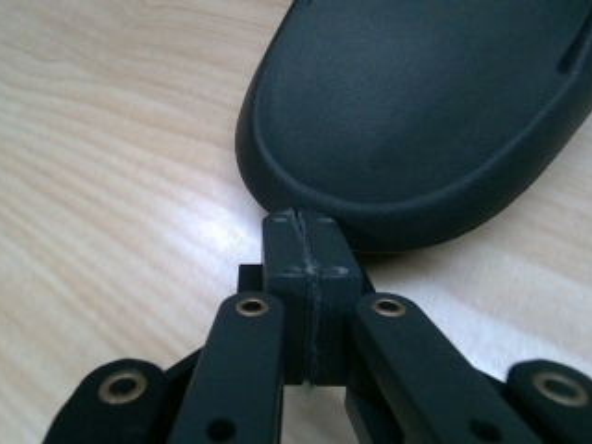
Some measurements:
Camera distance of the spot at (111, 335)? 4.6 in.
Is the spot at (98, 200) further away from the camera than the spot at (322, 193)? Yes.
does the spot at (28, 41) sit closer to the lens than the spot at (132, 211) does No.
